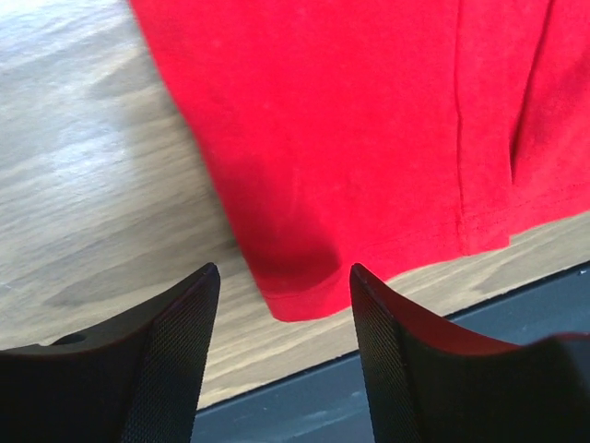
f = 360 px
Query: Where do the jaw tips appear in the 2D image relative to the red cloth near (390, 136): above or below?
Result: Below.
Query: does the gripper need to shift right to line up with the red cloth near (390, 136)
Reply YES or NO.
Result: YES.
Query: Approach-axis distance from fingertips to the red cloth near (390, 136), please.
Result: 0.032 m.
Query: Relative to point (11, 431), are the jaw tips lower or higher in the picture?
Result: Higher.
